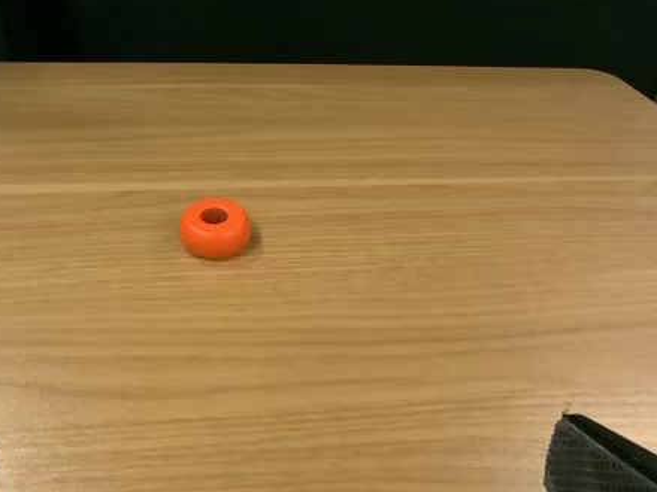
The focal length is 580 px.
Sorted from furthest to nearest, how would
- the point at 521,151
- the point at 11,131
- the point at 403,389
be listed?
the point at 521,151, the point at 11,131, the point at 403,389

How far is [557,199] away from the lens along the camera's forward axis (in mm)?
447

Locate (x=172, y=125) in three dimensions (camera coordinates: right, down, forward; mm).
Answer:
(-130, -101, 473)

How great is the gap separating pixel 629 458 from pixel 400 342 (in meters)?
0.234

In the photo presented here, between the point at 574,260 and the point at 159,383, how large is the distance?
10.68 inches

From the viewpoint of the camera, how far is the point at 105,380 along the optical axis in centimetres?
26.7

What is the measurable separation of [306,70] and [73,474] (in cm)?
46.4

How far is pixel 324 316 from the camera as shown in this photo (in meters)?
0.320

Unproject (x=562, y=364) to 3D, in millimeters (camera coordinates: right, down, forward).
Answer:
(121, 62, 315)

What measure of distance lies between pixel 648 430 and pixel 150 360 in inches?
9.46

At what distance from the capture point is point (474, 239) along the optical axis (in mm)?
394

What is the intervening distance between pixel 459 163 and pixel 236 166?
0.178 m

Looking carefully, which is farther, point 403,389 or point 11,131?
point 11,131

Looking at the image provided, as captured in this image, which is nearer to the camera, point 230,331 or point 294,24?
point 230,331

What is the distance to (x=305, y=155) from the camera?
0.457 metres

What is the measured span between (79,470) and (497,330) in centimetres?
22.3

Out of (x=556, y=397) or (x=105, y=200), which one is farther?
(x=105, y=200)

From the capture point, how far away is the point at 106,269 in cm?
32.7

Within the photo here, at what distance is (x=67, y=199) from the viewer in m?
0.376

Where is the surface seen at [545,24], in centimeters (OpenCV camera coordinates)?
(27.3, -28.1, 75.6)

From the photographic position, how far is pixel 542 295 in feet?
1.174

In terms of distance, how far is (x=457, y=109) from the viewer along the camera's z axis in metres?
0.555

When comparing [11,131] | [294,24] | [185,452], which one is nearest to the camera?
[185,452]
